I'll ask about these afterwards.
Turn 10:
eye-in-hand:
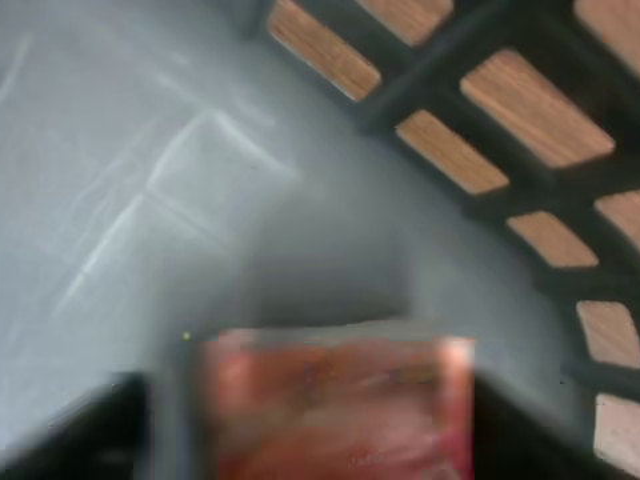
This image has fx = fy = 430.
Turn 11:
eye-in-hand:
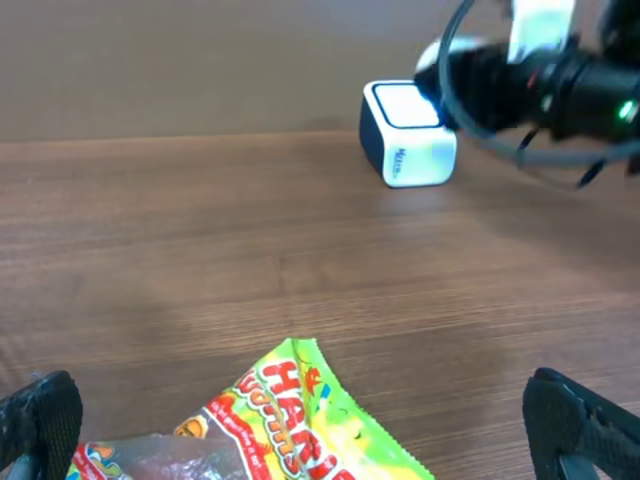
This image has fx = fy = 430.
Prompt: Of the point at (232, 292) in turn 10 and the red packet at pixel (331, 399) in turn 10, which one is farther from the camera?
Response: point at (232, 292) in turn 10

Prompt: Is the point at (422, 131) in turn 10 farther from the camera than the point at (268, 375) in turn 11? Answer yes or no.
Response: no

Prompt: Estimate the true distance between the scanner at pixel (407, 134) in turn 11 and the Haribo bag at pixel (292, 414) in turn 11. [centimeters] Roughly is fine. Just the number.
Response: 34

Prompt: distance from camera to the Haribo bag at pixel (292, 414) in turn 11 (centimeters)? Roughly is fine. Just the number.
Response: 23

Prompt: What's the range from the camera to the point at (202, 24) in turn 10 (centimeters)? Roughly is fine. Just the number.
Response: 9

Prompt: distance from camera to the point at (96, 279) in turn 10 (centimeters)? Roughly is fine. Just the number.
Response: 9

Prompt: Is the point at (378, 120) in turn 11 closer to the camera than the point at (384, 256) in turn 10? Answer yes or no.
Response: no

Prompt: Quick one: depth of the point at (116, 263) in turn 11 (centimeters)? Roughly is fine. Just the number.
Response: 37

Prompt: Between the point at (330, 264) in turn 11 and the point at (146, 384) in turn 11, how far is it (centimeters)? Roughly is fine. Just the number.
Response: 18

